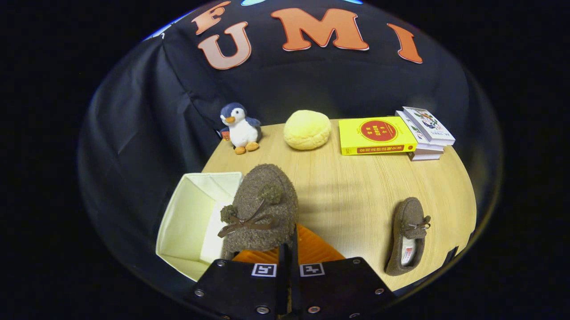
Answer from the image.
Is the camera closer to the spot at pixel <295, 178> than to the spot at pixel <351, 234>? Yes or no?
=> No.
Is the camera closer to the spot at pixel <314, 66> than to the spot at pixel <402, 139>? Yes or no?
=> No.
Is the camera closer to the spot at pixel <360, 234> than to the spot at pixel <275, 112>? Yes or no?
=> Yes.
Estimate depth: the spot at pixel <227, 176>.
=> Roughly 29.3 cm.
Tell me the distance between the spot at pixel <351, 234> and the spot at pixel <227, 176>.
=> Roughly 32.9 cm.
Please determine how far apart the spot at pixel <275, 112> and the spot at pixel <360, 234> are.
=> Roughly 73.3 cm.
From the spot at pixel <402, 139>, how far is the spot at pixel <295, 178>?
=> Roughly 38.7 cm.
